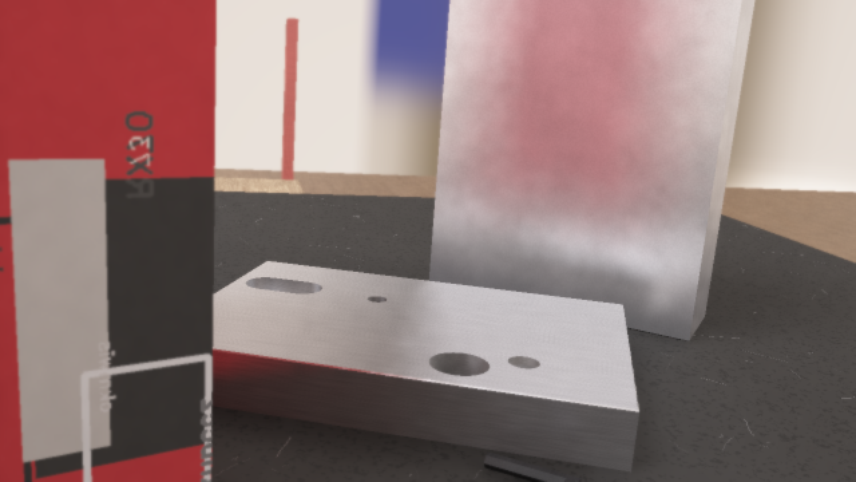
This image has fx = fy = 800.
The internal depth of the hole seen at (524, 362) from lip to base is 3 mm.
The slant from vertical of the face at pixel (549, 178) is 0°.
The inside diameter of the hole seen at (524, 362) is 12 mm.
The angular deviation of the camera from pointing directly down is 77°.
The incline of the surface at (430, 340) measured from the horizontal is 0°.
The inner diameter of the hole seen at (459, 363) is 23 mm.
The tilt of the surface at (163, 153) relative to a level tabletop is 90°.
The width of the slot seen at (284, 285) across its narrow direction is 20 mm.
